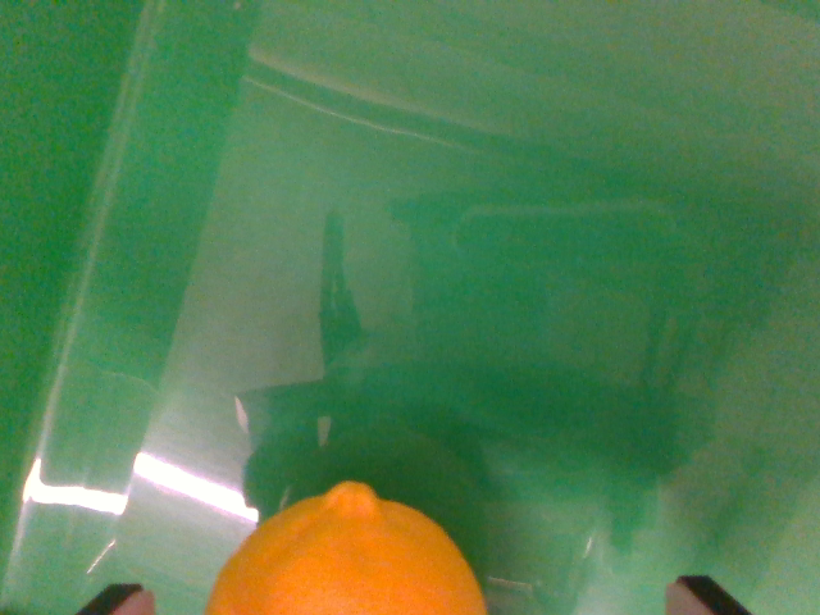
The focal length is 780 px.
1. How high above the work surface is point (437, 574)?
0.036 metres.
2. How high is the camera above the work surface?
0.163 metres.
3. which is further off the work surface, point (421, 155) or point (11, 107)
Point (11, 107).
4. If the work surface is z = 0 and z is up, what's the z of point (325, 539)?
0.038 metres.
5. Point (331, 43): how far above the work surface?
0.000 metres.
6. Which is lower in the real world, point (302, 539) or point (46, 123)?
Point (46, 123).
